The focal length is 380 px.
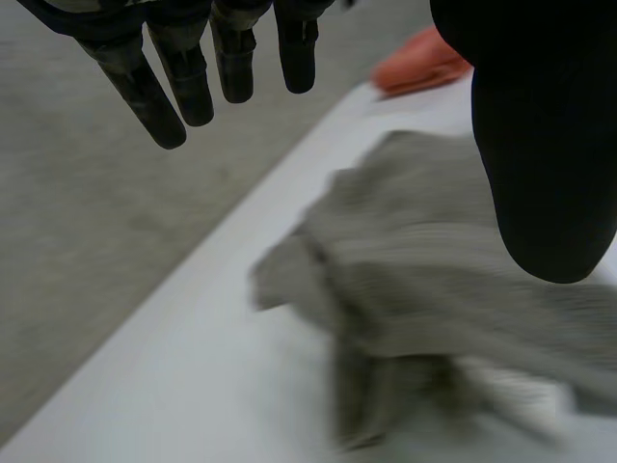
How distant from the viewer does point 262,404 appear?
323 mm

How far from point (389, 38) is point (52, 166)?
897mm

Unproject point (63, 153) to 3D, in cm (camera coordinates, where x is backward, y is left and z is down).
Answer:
(-59.9, 39.3, -12.9)

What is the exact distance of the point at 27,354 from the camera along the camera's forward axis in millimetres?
581

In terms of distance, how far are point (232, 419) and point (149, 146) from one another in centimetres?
52.4

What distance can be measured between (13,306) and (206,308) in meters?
0.315

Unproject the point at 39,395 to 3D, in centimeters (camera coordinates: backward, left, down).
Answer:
(-59.1, 42.6, 25.4)

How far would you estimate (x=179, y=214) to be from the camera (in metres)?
0.718

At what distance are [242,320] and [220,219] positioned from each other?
366mm

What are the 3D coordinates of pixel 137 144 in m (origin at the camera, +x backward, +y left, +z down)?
(-0.666, 0.304, -0.160)

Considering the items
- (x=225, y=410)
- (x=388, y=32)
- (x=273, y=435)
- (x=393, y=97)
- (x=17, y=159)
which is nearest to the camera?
(x=273, y=435)

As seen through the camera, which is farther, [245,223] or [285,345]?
[245,223]

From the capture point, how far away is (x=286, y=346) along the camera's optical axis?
0.361 m

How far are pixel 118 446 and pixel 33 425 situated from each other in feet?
0.889

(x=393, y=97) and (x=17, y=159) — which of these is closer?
(x=17, y=159)

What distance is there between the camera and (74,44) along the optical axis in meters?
0.605

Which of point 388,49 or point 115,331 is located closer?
point 115,331

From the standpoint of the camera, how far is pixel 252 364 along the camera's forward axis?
0.371 metres

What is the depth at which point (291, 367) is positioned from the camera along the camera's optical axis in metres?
0.336

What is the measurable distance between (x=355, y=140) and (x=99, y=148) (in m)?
0.432

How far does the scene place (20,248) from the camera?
0.571 metres

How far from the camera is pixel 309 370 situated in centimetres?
32.1

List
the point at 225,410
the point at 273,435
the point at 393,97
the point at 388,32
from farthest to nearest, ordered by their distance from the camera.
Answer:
the point at 388,32 > the point at 393,97 > the point at 225,410 > the point at 273,435
